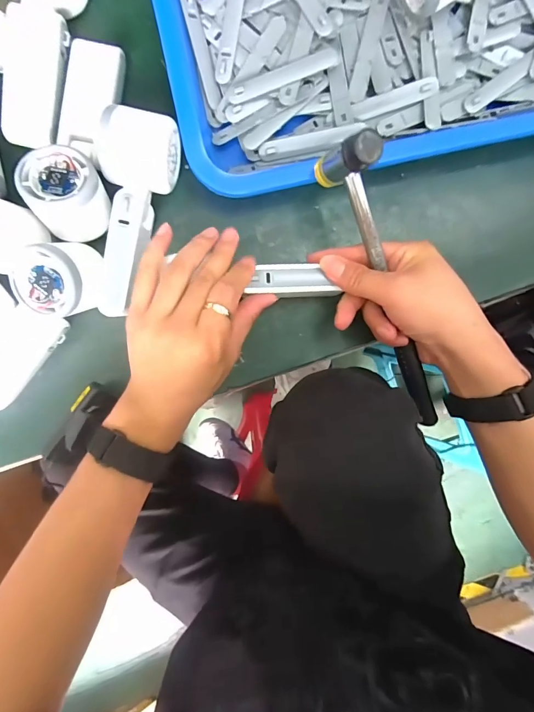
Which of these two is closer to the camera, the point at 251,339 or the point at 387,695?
the point at 387,695

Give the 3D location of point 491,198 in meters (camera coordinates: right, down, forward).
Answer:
(0.218, -0.153, 0.345)

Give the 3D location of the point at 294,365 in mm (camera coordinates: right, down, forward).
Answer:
(27, 9, 349)

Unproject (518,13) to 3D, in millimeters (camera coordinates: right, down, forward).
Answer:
(216, -294, 305)

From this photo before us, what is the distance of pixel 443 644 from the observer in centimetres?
26.2

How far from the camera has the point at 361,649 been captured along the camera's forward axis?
0.871 feet

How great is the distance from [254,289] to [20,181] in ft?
0.634

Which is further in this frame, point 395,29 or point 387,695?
point 395,29

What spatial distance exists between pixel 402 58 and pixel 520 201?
172mm

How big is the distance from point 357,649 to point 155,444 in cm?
21.6

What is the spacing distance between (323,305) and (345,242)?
62 mm

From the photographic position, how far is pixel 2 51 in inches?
11.58

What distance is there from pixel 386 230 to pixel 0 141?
35.2cm

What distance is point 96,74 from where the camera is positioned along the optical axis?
0.995ft

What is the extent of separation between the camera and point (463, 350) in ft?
0.838

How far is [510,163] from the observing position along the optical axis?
1.121ft

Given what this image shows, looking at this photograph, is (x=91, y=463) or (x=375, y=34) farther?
(x=375, y=34)

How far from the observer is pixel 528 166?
0.343 meters

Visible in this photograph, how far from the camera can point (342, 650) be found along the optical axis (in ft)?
0.865

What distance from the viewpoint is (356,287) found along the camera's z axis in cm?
28.0

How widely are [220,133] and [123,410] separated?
0.832 ft
